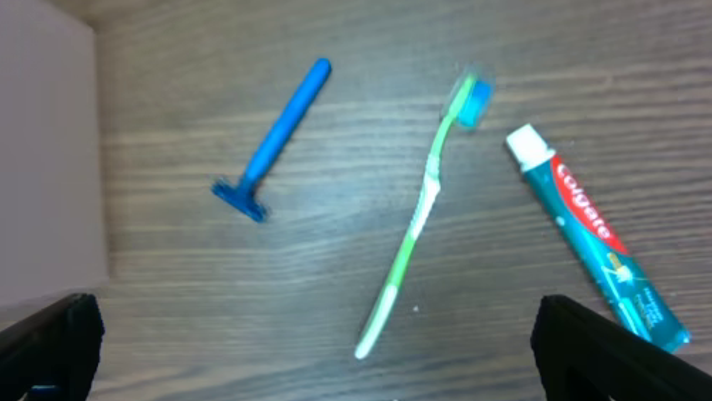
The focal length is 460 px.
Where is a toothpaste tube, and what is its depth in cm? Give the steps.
Location: (644, 313)
Edge pixels: (577, 254), (611, 229)
Apparent size = √((611 − 577)² + (254 − 229)²) = 42 px
Actual size ≈ 2.3 cm
Distance from the camera = focal length × actual size ÷ apparent size = 460 × 2.3 ÷ 42 = 25.2 cm
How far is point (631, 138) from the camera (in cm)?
27.4
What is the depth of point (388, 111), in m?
0.30
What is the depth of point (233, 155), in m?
0.32
